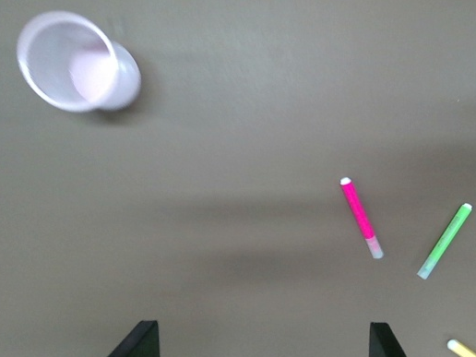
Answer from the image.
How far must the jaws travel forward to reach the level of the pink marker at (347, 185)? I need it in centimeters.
32.1

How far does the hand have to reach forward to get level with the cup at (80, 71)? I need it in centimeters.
27.6

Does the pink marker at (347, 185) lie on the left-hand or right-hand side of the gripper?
right

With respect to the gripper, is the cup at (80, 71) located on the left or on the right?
left

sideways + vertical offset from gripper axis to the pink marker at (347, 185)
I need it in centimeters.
right 8.9, then up 4.6

